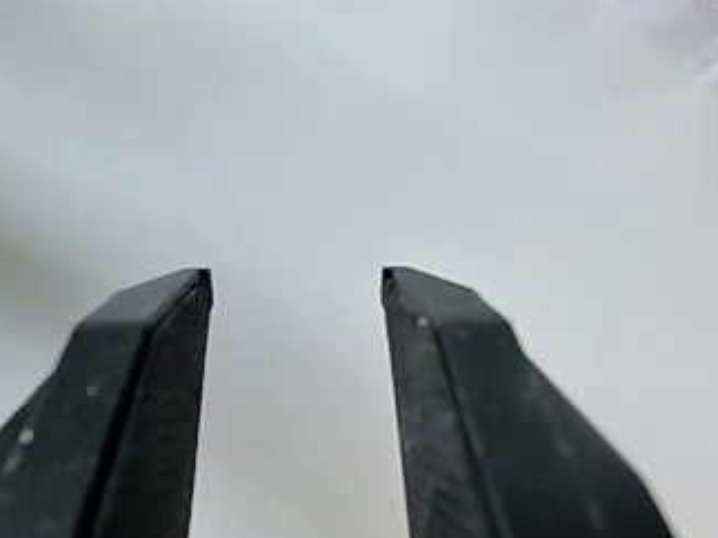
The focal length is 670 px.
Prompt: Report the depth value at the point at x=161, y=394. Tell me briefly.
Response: The camera is separated from the point at x=161, y=394 by 7.3 cm.

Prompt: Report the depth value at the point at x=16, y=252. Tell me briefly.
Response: The camera is separated from the point at x=16, y=252 by 14.6 cm.

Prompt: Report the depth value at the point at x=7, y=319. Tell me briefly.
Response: The camera is separated from the point at x=7, y=319 by 13.8 cm.

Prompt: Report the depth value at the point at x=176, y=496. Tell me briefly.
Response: The camera is separated from the point at x=176, y=496 by 7.9 cm.

